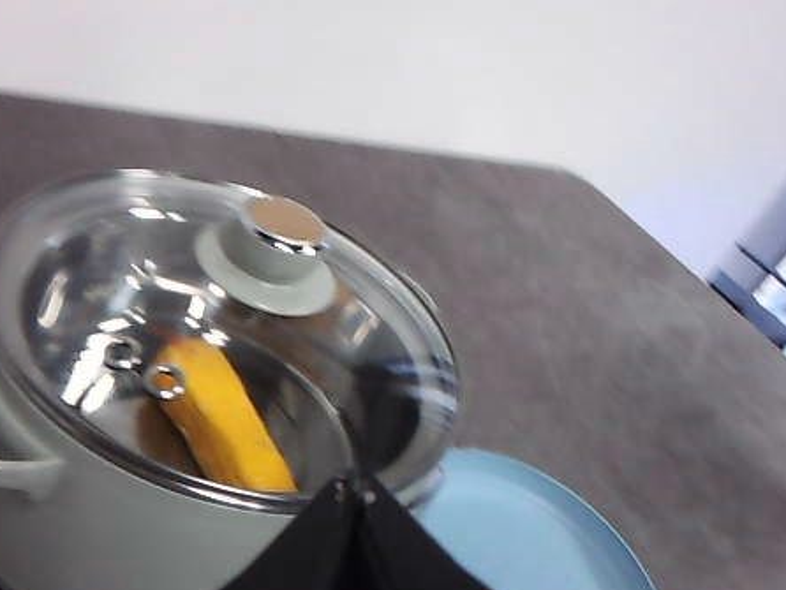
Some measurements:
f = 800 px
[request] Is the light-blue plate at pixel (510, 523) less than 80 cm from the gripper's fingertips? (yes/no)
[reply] yes
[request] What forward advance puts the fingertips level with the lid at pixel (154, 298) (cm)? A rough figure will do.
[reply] 32 cm forward.
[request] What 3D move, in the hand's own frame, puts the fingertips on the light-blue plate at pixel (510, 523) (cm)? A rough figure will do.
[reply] 11 cm right; 24 cm down; 35 cm forward.
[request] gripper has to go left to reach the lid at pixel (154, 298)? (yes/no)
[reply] yes
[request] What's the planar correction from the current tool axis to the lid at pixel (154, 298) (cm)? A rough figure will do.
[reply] 11 cm left; 7 cm down.
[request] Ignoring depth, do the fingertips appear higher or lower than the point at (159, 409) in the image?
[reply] Lower.
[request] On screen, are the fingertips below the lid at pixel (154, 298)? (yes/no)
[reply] Yes.
